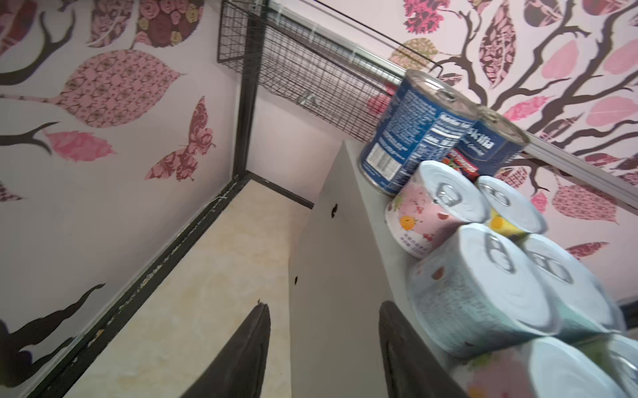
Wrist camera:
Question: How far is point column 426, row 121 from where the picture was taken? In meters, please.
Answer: 0.208 meters

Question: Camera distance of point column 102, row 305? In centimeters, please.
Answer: 41.1 centimeters

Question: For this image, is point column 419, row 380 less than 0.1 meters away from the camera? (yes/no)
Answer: yes

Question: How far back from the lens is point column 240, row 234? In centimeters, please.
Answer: 55.8 centimeters

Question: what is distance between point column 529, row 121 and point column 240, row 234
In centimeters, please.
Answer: 68.4 centimeters

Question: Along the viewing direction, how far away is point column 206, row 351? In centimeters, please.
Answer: 38.9 centimeters

